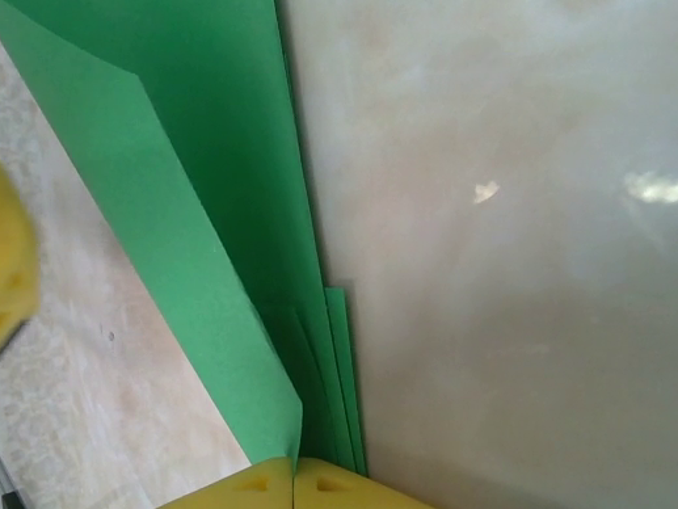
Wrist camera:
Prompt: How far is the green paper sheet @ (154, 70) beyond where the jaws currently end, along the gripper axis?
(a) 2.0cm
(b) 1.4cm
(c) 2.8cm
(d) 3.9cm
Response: (d) 3.9cm

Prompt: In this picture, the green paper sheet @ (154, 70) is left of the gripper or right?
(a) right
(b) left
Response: (b) left

